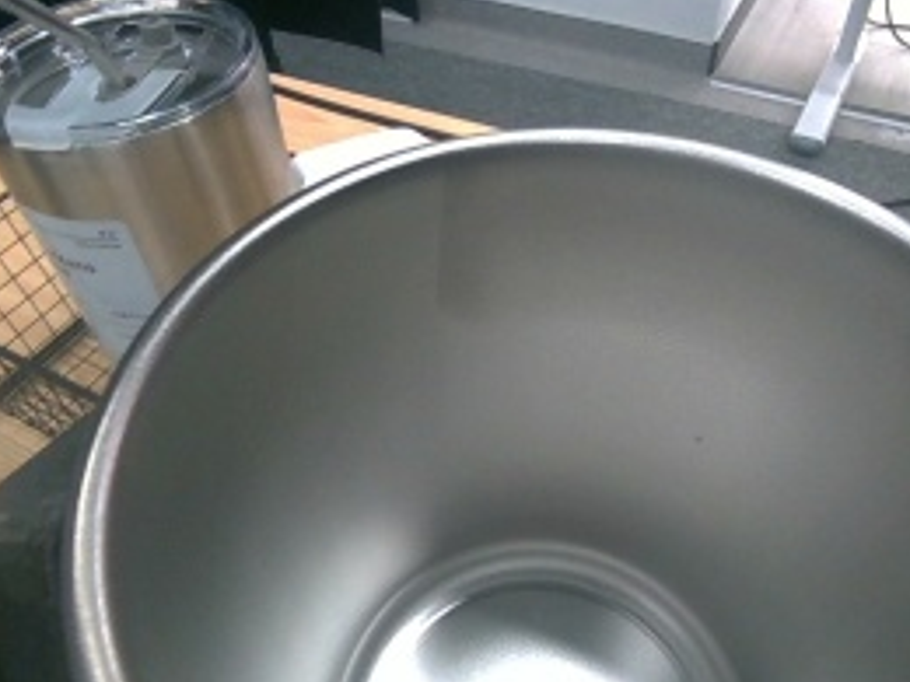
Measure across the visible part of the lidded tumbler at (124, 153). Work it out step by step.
Physical size ~ 8.3 cm
Endpoints: (25, 213), (266, 70)
Size in pixels = sqrt((266 - 25)**2 + (213 - 70)**2) = 280 px
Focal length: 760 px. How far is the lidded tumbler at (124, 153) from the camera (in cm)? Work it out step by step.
Depth = focal length * physical size / size in pixels = 760 * 8.3 / 280 = 22.5 cm
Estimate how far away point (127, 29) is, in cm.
23.6
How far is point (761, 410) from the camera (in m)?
0.098
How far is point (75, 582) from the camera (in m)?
0.058
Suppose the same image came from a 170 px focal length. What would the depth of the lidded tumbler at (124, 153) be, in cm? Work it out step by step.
Depth = focal length * physical size / size in pixels = 170 * 8.3 / 280 = 5.0 cm
